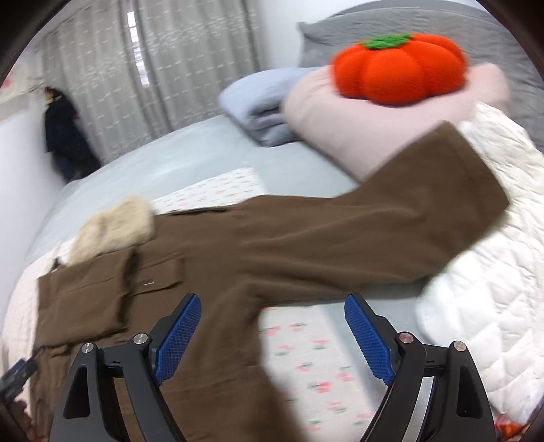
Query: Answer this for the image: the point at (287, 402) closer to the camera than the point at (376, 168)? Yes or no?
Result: Yes.
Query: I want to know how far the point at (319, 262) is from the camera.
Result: 25.2 centimeters.
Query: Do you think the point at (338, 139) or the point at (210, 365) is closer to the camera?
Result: The point at (210, 365).
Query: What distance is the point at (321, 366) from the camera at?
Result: 18.3 centimeters.
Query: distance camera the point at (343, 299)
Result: 23.9 centimeters.
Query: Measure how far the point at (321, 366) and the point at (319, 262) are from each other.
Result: 12.4 centimeters.
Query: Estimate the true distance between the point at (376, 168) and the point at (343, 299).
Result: 22.2 centimeters.
